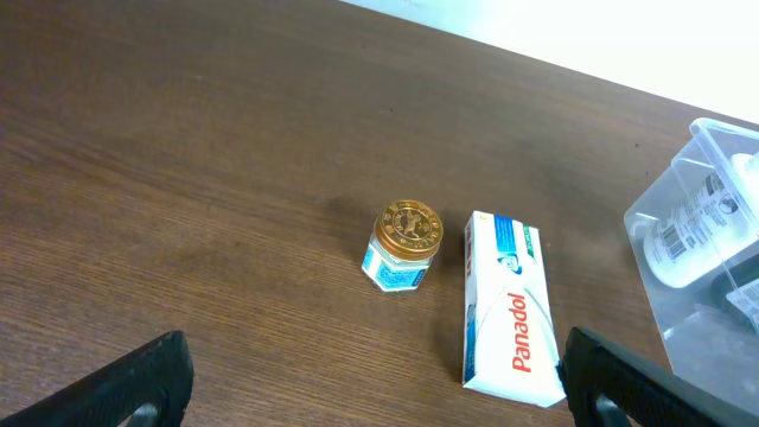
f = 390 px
[INFO] forward gap from fingertips along the gripper's pointing direction to the Panadol box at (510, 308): 0.111 m
[INFO] sideways offset of the Panadol box from fingertips: 0.078 m right
[INFO] fingertips to the gold-lidded jar: 0.123 m
